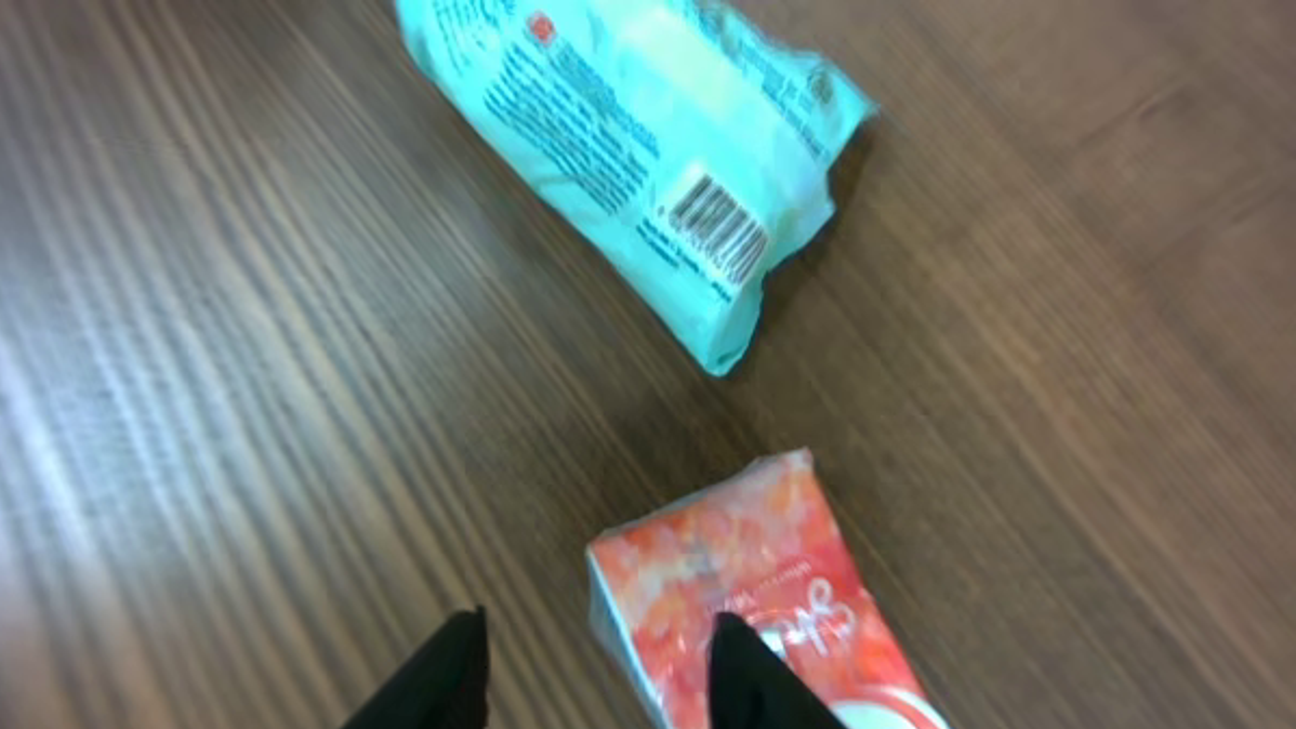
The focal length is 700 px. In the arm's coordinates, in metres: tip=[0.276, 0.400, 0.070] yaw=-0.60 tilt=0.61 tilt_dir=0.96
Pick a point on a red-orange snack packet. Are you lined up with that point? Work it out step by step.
Red-orange snack packet: at (741, 550)
Where the gripper would land if lowered straight down: (596, 602)
Error right in the image ≈ 0.029 m
Error up in the image ≈ 0.010 m
Image right, in the arm's axes = (cos(yaw), sin(yaw)) = (cos(-0.60), sin(-0.60)) = (0.825, -0.565)
Image up, in the arm's axes = (-sin(yaw), cos(yaw)) = (0.565, 0.825)
Move = error right × image right + error up × image up = 0.029 × (0.825, -0.565) + 0.010 × (0.565, 0.825) = (0.030, -0.008) m
Goal = tip + move = (0.276, 0.400) + (0.030, -0.008) = (0.306, 0.392) m
Length of the move = √(0.030² + (-0.008)²) = 0.031 m
Lined up (within 0.02 m)? 0.031 ≥ 0.02, so no
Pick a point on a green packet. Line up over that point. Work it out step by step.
Green packet: at (673, 126)
Where the gripper would land if lowered straight down: (596, 602)
Error right in the image ≈ 0.017 m
Error up in the image ≈ 0.103 m
Image right, in the arm's axes = (cos(yaw), sin(yaw)) = (cos(-0.60), sin(-0.60)) = (0.825, -0.565)
Image up, in the arm's axes = (-sin(yaw), cos(yaw)) = (0.565, 0.825)
Move = error right × image right + error up × image up = 0.017 × (0.825, -0.565) + 0.103 × (0.565, 0.825) = (0.072, 0.075) m
Goal = tip + move = (0.276, 0.400) + (0.072, 0.075) = (0.348, 0.475) m
Length of the move = √(0.072² + 0.075²) = 0.104 m
Lined up already (within 0.02 m)? 0.104 ≥ 0.02, so no
